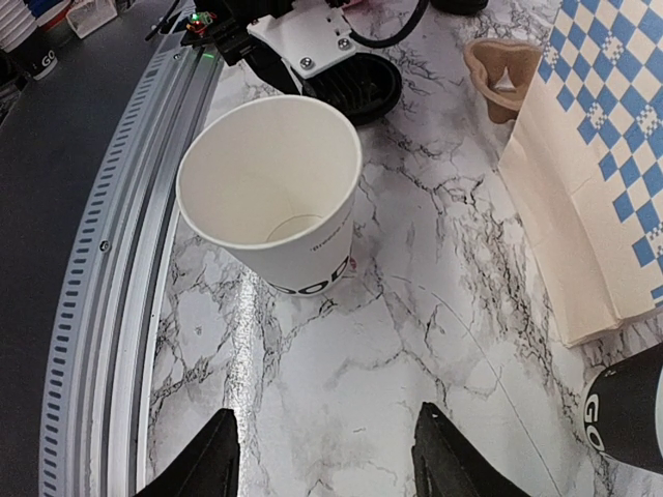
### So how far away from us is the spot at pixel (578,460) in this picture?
I'd estimate 16.6cm.

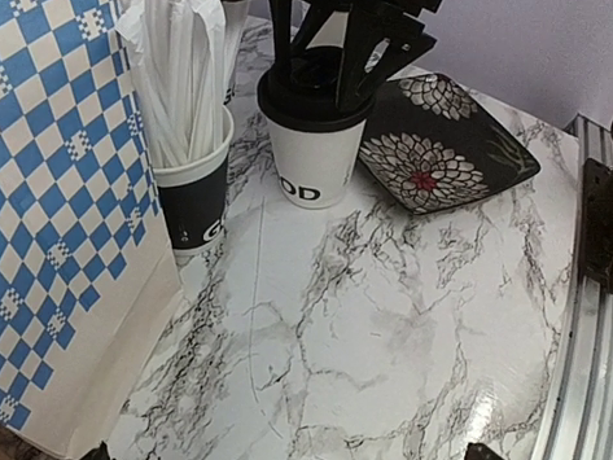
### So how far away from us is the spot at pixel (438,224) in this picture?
I'd estimate 39.3cm.

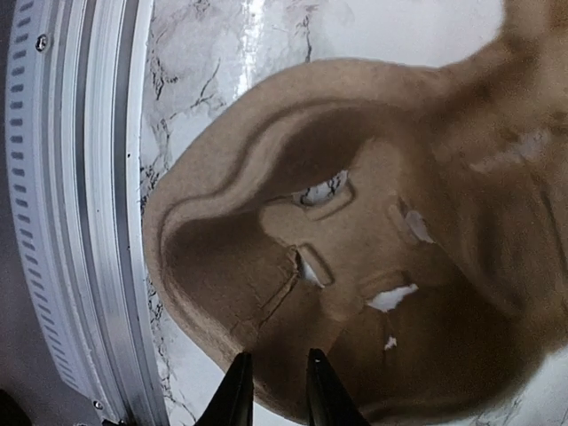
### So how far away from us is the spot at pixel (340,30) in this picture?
I'd estimate 9.2cm.

